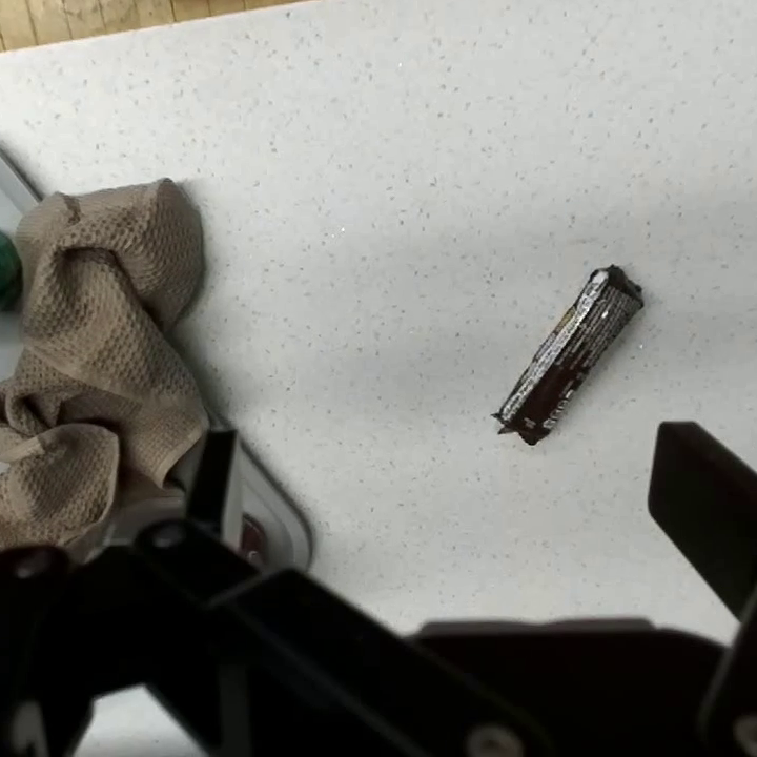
Pushing the wrapped bar rightward: does that bring it nearer the image centre? no
To get the wrapped bar more centred, should the arm rotate the camera a bit left? no
